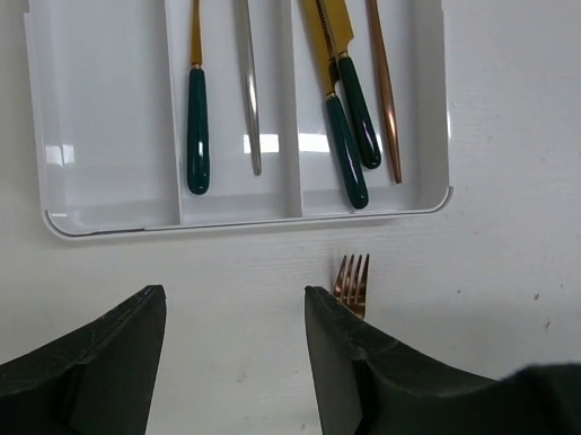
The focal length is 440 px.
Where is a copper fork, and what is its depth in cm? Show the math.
Pixel: (351, 281)
Endpoints: (334, 283), (366, 286)
Apparent size = sqrt((366 - 334)^2 + (286 - 283)^2) = 32 px
Physical size ≈ 2.5 cm
Distance = focal length * physical size / apparent size = 440 * 2.5 / 32 = 34.4 cm
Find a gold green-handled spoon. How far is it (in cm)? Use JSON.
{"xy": [197, 106], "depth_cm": 30.0}
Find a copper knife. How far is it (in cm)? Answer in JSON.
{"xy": [384, 83], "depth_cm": 32.0}
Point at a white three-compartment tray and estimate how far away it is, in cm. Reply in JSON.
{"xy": [111, 106], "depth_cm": 30.2}
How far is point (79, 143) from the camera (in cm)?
30.2
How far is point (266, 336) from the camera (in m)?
0.335
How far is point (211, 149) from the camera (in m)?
0.313
